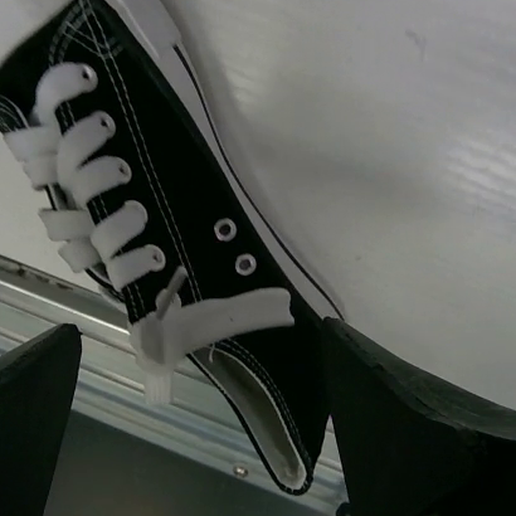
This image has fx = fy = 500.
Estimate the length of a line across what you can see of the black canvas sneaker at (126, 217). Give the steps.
True size ≈ 7.1 cm
Opposite edges: (61, 255), (228, 158)
Apparent size = √((228 - 61)² + (255 - 158)²) = 193 px
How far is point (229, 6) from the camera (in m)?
0.19
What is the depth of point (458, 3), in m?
0.17
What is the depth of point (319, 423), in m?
0.19
